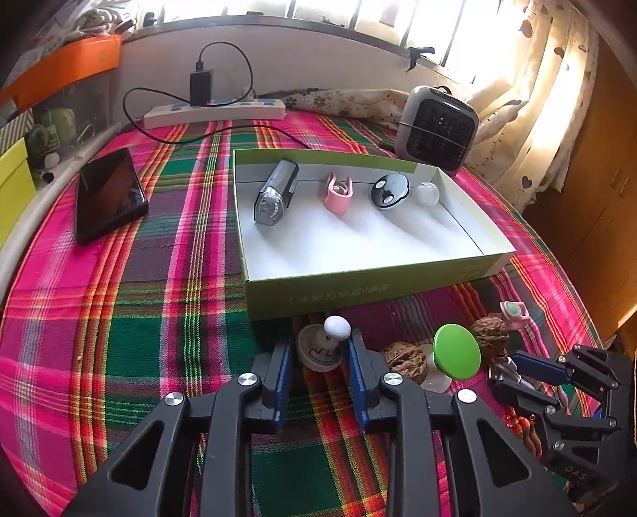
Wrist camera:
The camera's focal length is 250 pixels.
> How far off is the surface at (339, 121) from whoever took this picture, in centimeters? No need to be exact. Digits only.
43
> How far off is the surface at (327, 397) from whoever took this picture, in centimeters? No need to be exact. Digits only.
11
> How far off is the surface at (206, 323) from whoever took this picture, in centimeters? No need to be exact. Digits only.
12
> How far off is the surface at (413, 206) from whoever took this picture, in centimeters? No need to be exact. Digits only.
24
